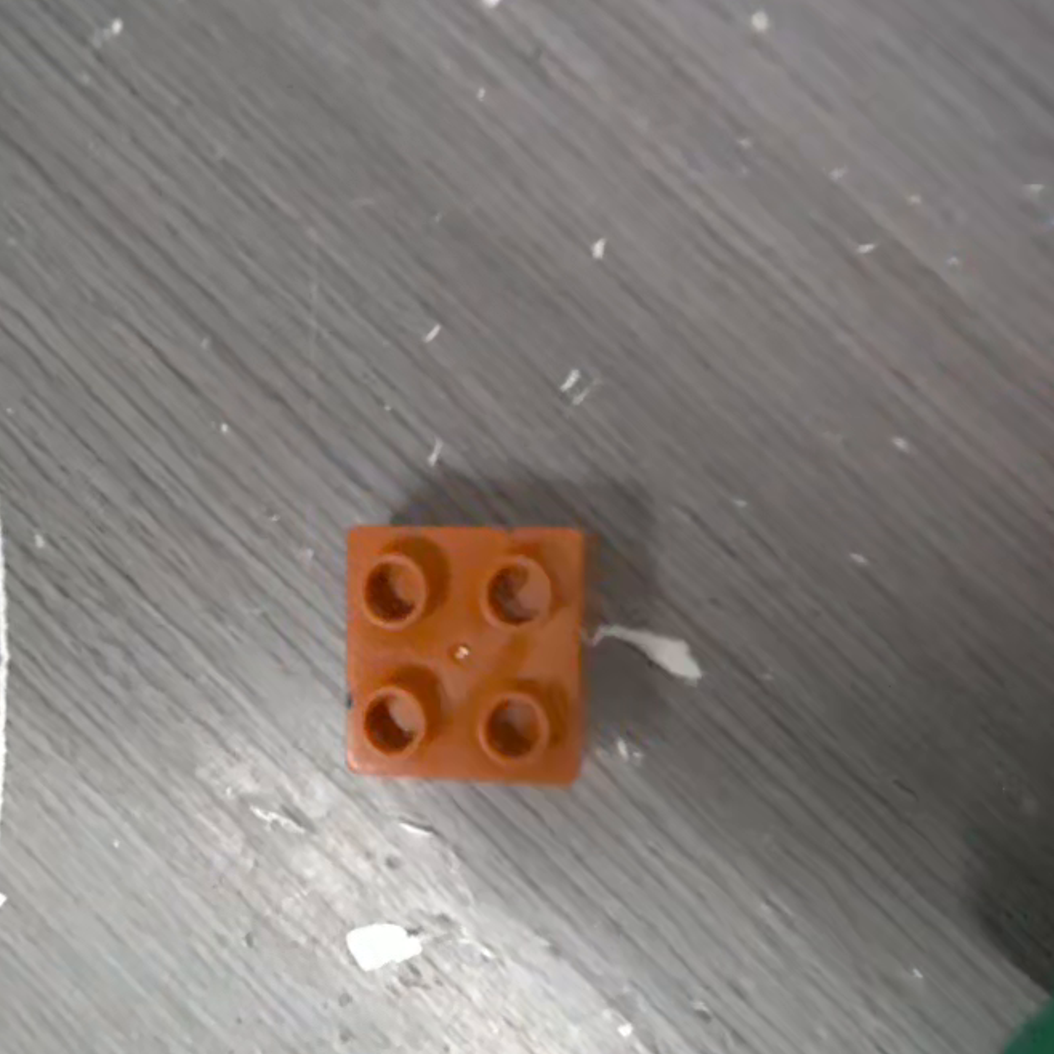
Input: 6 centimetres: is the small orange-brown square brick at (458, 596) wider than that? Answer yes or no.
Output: No
